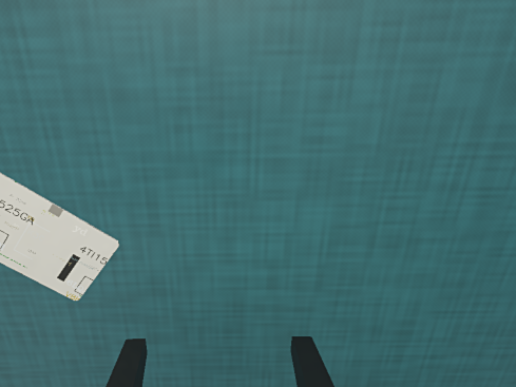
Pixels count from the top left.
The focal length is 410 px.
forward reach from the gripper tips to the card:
9.6 cm
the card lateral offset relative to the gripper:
10.7 cm to the left
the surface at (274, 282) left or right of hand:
Right
